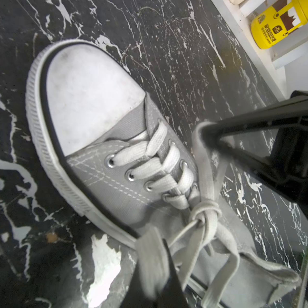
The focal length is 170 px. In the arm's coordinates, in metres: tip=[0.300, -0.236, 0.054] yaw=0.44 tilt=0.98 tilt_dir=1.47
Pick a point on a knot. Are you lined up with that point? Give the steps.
Knot: at (204, 210)
Where the gripper would land if it went straight down: (129, 240)
Gap right in the picture ≈ 0.043 m
Gap up in the picture ≈ 0.018 m
Picture right, in the arm's axes = (cos(yaw), sin(yaw)) = (cos(0.44), sin(0.44)) = (0.905, 0.426)
Picture up, in the arm's axes = (-sin(yaw), cos(yaw)) = (-0.426, 0.905)
Move = gap right × picture right + gap up × picture up = 0.043 × (0.905, 0.426) + 0.018 × (-0.426, 0.905) = (0.031, 0.035) m
New position = tip + move = (0.300, -0.236) + (0.031, 0.035) = (0.331, -0.201) m
Distance to move = √(0.031² + 0.035²) = 0.047 m
Lined up (within 0.02 m)? 0.047 ≥ 0.02, so no
